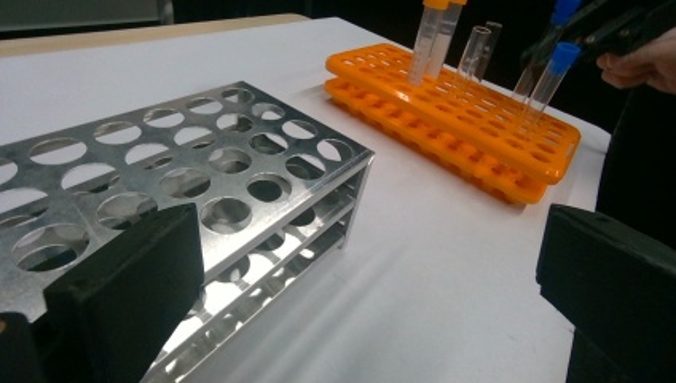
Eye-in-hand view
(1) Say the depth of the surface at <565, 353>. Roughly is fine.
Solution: 20 centimeters
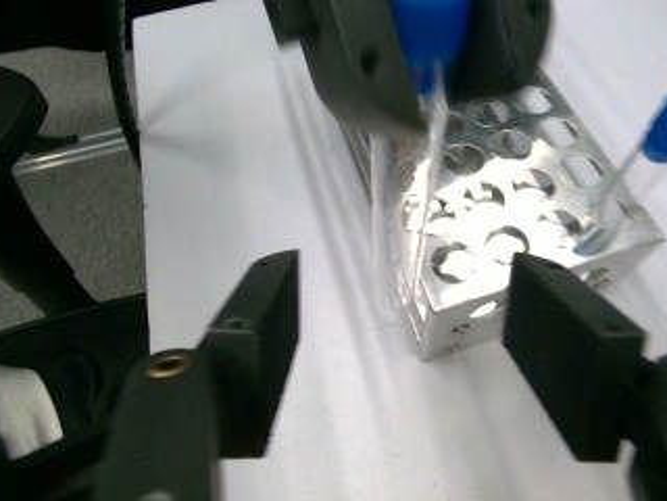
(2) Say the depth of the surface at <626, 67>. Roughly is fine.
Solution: 32 centimeters
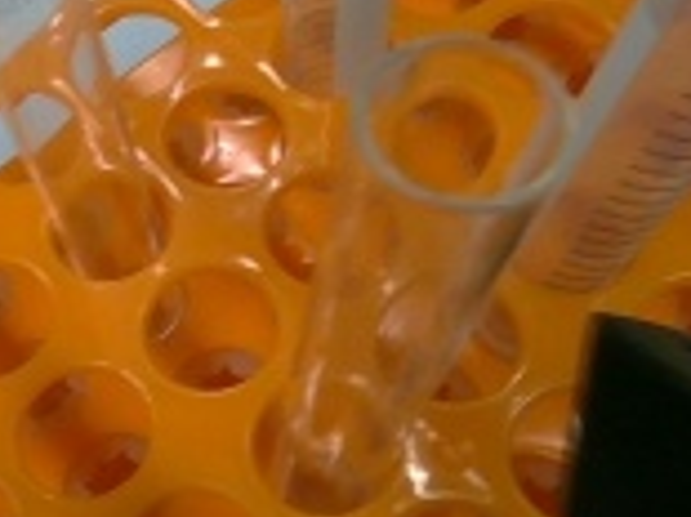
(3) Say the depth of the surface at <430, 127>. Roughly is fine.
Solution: 8 centimeters
